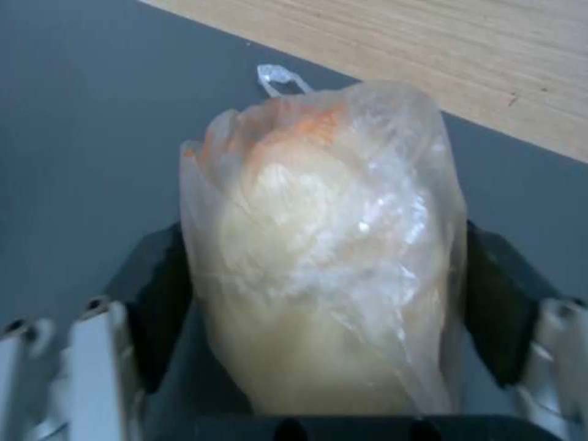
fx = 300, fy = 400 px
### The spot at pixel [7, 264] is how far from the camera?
11.6 centimeters.

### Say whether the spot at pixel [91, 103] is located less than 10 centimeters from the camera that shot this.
No.

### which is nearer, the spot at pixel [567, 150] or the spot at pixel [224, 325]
The spot at pixel [224, 325].

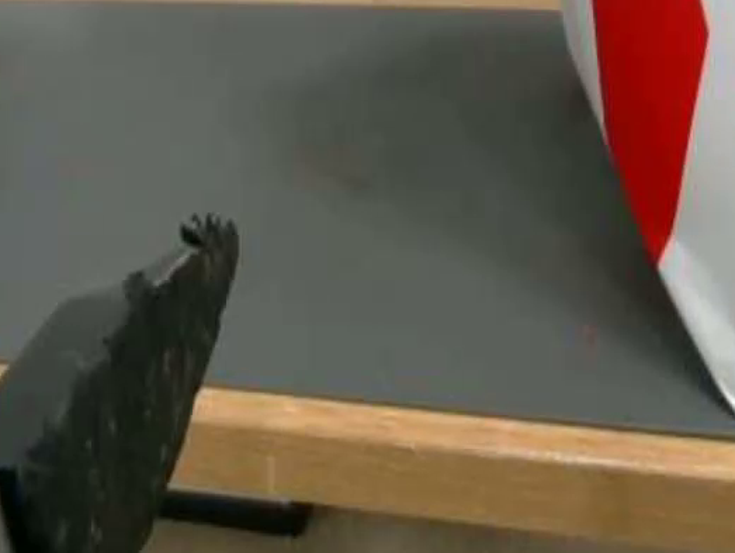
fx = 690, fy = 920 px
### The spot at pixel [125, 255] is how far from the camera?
31.6 centimeters.

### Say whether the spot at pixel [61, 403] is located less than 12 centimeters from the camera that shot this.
Yes.

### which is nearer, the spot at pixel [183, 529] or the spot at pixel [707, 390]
The spot at pixel [707, 390].

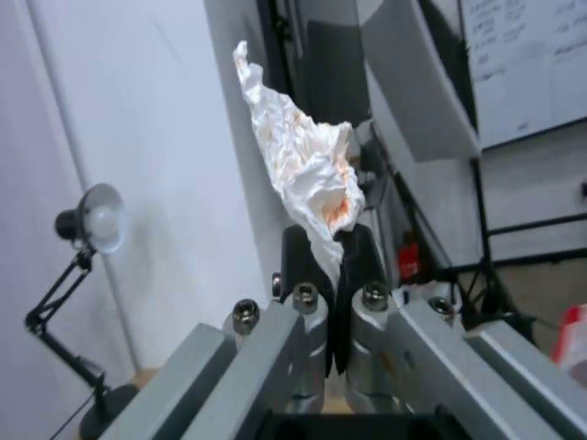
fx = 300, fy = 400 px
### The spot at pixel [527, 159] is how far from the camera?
228.9 centimeters.

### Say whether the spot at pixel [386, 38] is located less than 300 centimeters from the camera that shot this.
Yes.

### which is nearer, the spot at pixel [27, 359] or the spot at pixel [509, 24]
The spot at pixel [27, 359].

